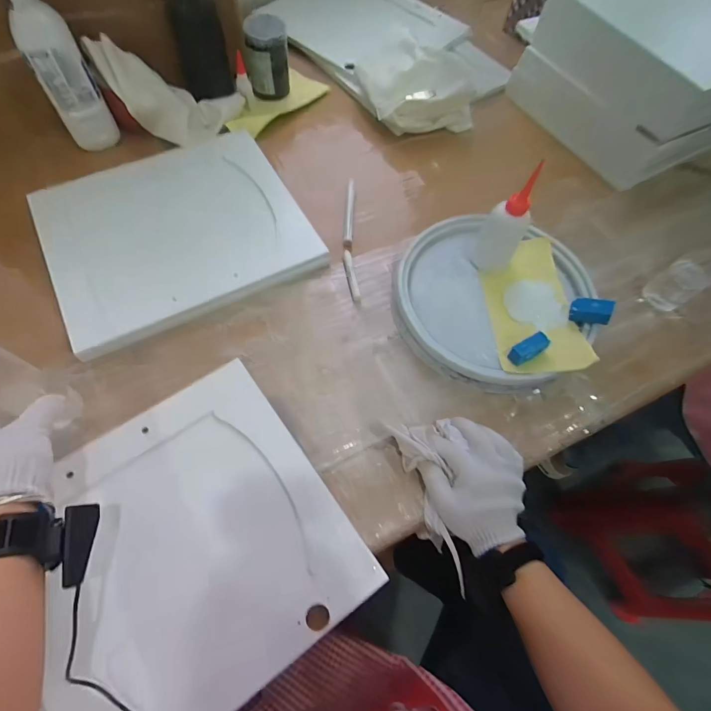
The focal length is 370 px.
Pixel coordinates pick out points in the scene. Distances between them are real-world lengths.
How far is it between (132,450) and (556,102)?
98.7 centimetres

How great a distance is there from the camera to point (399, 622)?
100.9cm

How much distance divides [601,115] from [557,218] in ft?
0.599

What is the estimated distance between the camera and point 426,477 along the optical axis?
0.460 m

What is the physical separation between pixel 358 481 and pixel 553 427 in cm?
28.0

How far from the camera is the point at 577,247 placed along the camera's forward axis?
0.755 m

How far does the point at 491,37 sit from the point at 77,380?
1.151 m

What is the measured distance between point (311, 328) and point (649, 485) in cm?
115.0

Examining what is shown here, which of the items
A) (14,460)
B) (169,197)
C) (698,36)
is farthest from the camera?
(698,36)

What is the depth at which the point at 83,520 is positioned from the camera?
0.332 metres

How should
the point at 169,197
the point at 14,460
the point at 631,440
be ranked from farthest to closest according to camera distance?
the point at 631,440 > the point at 169,197 > the point at 14,460

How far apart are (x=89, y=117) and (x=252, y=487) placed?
0.705 m

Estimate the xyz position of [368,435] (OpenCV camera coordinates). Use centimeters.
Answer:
(1.6, 10.9, 49.1)

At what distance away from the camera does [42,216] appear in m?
0.584

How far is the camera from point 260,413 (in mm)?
483

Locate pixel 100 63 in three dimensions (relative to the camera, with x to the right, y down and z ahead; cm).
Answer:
(-43.2, -49.0, 63.9)

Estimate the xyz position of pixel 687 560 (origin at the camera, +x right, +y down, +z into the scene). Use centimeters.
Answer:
(76.9, 48.1, 88.4)

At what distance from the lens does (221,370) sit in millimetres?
507

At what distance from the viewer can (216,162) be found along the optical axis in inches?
26.24

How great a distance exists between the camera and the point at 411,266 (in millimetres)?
601

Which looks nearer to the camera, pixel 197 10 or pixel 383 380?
pixel 383 380

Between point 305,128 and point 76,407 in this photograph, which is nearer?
point 76,407
